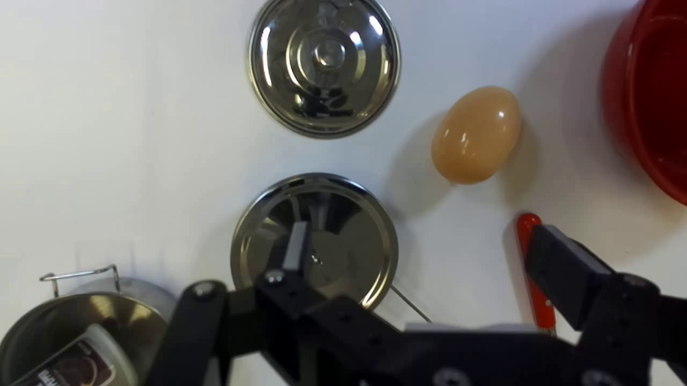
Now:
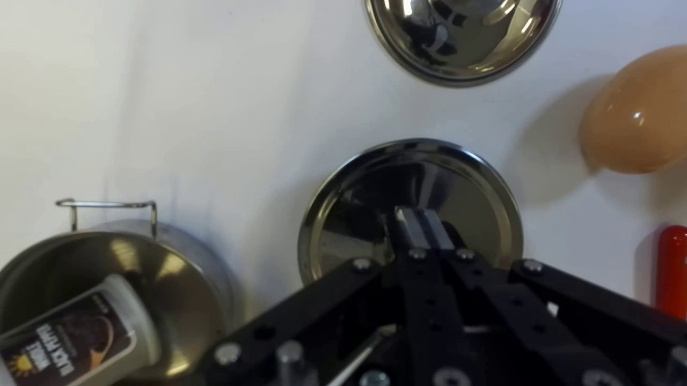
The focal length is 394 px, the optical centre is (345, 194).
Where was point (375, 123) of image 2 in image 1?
[279, 174]
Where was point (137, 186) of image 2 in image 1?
[102, 252]
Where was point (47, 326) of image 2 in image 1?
[45, 371]
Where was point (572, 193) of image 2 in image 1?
[442, 201]
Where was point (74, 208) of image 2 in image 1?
[54, 280]
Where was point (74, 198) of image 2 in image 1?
[53, 272]
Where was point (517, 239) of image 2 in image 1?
[393, 244]
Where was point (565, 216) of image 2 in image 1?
[442, 219]
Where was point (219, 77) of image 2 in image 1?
[152, 160]
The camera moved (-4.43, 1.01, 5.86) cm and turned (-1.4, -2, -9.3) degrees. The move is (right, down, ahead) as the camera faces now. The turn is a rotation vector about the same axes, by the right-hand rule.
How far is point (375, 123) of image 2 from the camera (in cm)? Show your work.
In image 1: (279, 174)
Lens distortion: small
With the camera's turn undone = (279, 174) rotated by (1.4, 2, 9.3) degrees = (298, 155)
Parallax in x = 298 - 375 = -77 px
Pixels from centre = 298 - 345 = -47 px
Depth = (focal length * move right - pixels from centre * move ahead) / parallax = (394 * (-4.43) - (-47) * 5.86) / (-77) = (-1745.42 - (-275.42)) / (-77) = -1470 / (-77) = 19.1 cm
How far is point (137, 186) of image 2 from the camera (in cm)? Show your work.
In image 1: (102, 252)
Lens distortion: small
With the camera's turn undone = (102, 252) rotated by (1.4, 2, 9.3) degrees = (116, 203)
Parallax in x = 116 - 137 = -21 px
Pixels from centre = 116 - 345 = -229 px
Depth = (focal length * move right - pixels from centre * move ahead) / parallax = (394 * (-4.43) - (-229) * 5.86) / (-21) = (-1745.42 - (-1341.94)) / (-21) = -403.48 / (-21) = 19.2 cm
